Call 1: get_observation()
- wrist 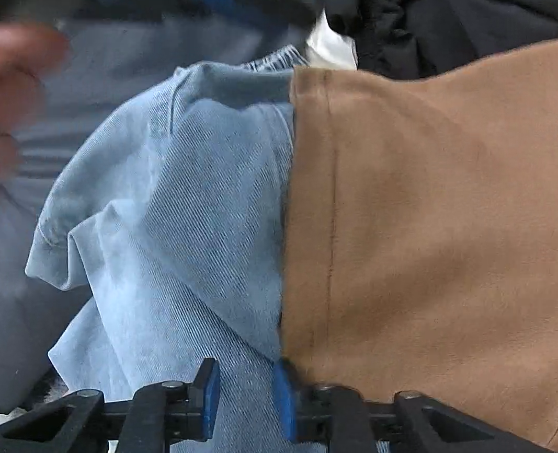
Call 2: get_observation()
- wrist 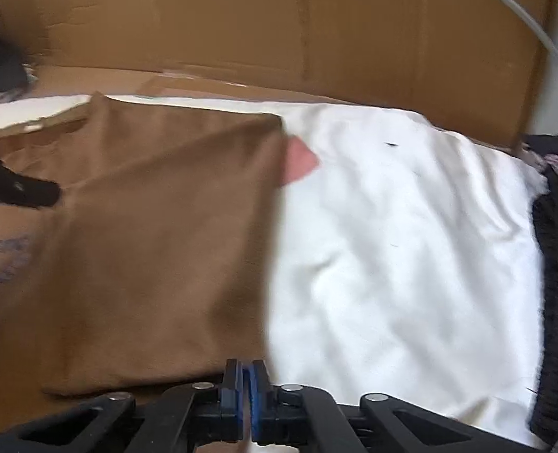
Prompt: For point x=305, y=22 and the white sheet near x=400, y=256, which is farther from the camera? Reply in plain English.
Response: Seen from the camera, of point x=305, y=22 and the white sheet near x=400, y=256 the further one is point x=305, y=22.

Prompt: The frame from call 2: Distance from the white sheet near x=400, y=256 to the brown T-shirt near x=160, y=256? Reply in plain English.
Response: The distance from the brown T-shirt near x=160, y=256 to the white sheet near x=400, y=256 is 14.8 cm.

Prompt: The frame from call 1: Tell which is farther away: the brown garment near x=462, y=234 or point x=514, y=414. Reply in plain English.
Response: Between the brown garment near x=462, y=234 and point x=514, y=414, the object deeper in the scene is the brown garment near x=462, y=234.

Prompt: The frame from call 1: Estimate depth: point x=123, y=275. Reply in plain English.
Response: Looking through the camera, point x=123, y=275 is about 20.6 cm away.

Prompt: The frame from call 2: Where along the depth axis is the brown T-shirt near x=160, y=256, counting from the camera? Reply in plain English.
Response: From the look of it, the brown T-shirt near x=160, y=256 is 23.3 cm from the camera.

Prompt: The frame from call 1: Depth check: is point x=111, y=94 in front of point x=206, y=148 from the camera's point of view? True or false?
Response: False

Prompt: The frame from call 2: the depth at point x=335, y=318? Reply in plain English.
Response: Along the camera's viewing axis, point x=335, y=318 is 20.8 cm out.

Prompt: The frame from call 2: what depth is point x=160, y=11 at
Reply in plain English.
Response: Looking through the camera, point x=160, y=11 is about 41.3 cm away.

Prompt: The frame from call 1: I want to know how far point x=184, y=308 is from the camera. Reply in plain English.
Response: From the lens, point x=184, y=308 is about 16.8 cm away.

